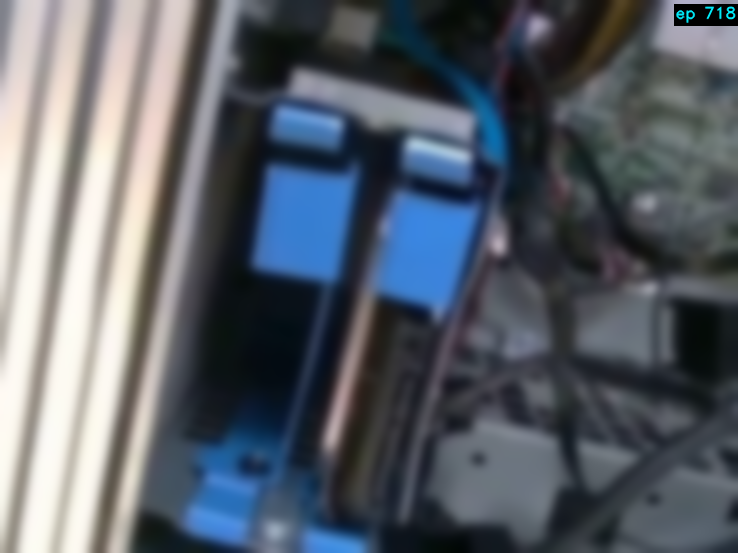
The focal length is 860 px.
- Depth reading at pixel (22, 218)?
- 14.3 inches
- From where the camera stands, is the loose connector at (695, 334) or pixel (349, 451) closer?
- the loose connector at (695, 334)
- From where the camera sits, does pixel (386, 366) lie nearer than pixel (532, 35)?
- yes
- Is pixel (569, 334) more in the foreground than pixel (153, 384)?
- no
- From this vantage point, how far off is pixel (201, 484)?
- 9.4 inches
